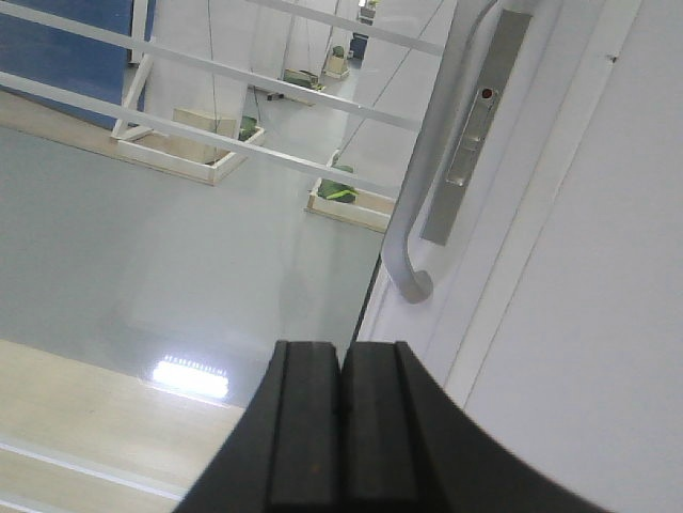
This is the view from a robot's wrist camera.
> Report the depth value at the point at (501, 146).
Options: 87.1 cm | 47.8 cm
47.8 cm
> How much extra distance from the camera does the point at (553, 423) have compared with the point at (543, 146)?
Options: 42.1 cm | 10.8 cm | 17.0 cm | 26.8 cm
10.8 cm
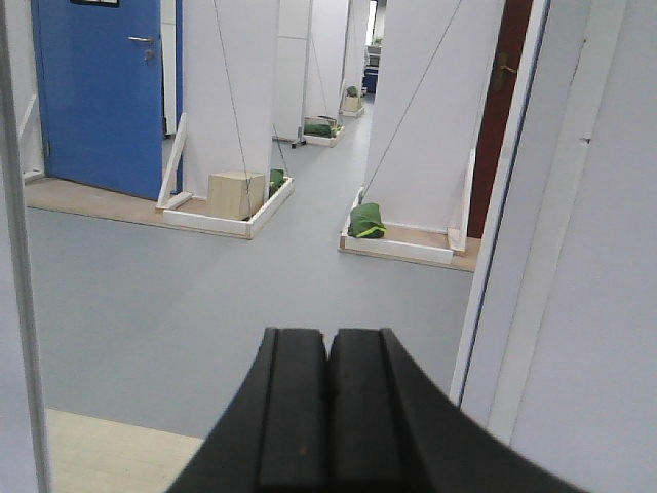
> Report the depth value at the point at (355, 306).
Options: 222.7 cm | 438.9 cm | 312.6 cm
222.7 cm
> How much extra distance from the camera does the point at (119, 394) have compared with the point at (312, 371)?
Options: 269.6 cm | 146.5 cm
146.5 cm
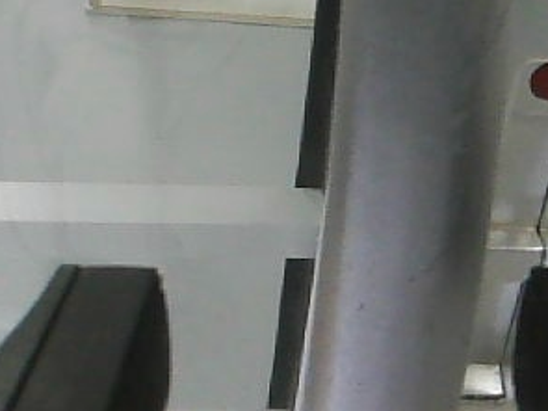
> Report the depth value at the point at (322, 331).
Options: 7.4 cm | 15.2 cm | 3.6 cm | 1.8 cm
15.2 cm
